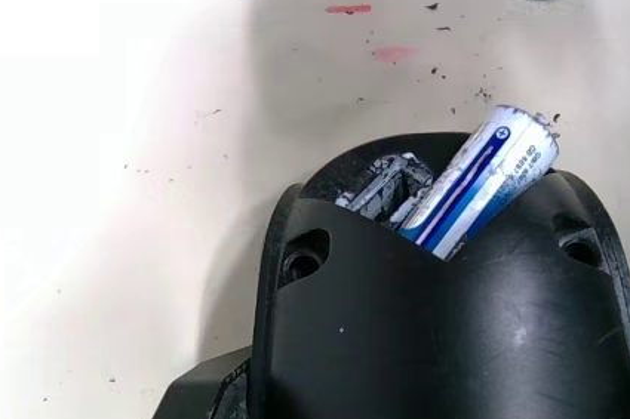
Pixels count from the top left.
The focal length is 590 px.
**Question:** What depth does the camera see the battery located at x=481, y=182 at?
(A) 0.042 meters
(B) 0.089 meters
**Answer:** (B) 0.089 meters

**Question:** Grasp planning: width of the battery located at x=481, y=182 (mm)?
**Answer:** 11 millimeters

